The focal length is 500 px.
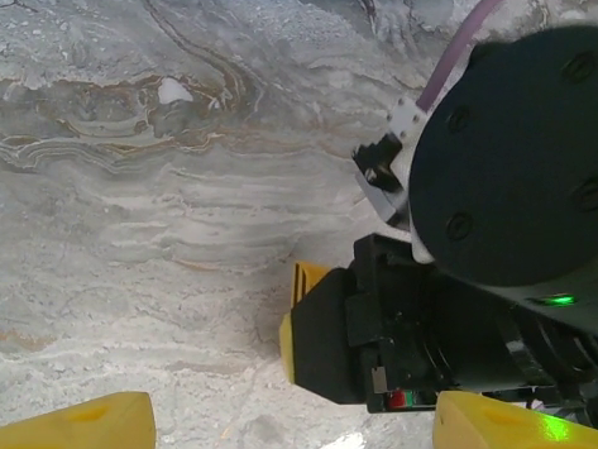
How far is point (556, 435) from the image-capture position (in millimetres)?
71

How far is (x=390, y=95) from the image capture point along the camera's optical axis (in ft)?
1.314

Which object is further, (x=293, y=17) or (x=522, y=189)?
(x=293, y=17)

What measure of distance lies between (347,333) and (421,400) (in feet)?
0.133

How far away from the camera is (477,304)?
0.589 ft

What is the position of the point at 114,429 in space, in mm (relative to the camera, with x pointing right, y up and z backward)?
(-28, -31, -74)

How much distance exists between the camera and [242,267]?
11.86 inches

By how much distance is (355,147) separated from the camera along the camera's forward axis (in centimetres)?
36.9

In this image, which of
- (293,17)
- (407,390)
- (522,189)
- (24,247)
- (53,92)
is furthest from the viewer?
(293,17)

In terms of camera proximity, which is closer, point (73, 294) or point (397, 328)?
point (397, 328)

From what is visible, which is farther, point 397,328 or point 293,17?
point 293,17

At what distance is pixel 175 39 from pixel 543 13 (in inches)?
16.70

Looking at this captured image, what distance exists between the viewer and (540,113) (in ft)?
0.334

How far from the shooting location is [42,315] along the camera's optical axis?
0.244 m

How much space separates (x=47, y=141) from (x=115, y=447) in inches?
9.32

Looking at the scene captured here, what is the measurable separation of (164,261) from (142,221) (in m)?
0.026

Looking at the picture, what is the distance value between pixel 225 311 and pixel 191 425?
2.54 inches

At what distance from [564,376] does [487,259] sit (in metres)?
0.091

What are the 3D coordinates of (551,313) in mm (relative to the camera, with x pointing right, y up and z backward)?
(56, -20, -110)

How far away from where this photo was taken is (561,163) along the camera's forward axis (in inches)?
3.74

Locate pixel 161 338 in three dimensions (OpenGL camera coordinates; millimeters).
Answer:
(-75, -62, -268)

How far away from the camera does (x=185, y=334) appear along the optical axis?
275 millimetres

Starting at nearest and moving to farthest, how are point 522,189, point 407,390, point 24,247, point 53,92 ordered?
point 522,189, point 407,390, point 24,247, point 53,92
